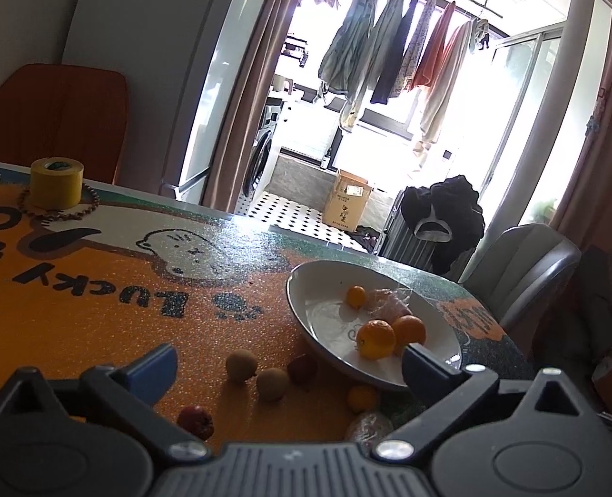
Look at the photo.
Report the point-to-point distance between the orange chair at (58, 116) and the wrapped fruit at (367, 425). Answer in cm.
101.4
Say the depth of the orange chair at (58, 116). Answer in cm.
74.6
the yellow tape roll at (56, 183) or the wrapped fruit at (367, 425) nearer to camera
wrapped fruit
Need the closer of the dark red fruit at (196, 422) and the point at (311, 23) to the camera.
dark red fruit at (196, 422)
